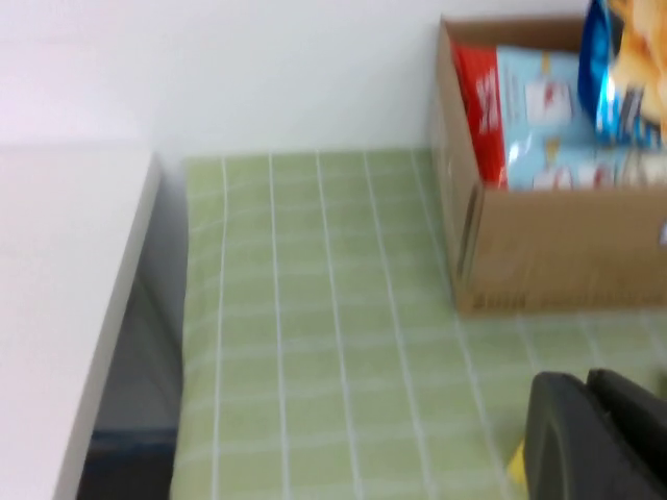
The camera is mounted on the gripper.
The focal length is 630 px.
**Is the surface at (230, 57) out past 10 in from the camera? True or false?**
true

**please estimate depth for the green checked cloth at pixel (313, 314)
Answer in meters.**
roughly 0.537 m

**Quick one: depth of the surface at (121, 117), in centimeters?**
roughly 63.4 cm

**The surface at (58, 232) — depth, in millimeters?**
roughly 591 mm

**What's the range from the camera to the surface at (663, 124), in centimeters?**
roughly 41.8 cm

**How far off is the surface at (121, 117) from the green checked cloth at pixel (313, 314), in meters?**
roughly 0.288 m

